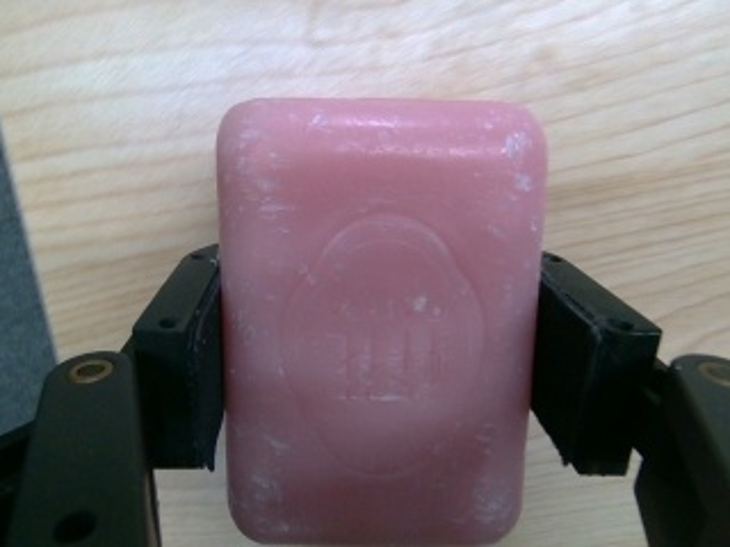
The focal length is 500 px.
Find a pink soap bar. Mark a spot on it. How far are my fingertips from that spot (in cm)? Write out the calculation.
Where the fingertips would meet: pixel (364, 301), depth ≈ 11.2 cm
Pink soap bar: pixel (382, 192), depth ≈ 7.7 cm
Forward = object depth − fingertip depth = 7.7 − 11.2 = -3.5 cm
Right of the fingertips ≈ -0.1 cm
Down from the fingertips ≈ -1.9 cm
Distance = √(forward² + right² + down²) = √((-3.5)² + (-0.1)² + (-1.9)²) = 4.0 cm
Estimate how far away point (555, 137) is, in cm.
10.8
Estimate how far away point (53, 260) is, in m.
0.116
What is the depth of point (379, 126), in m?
0.076
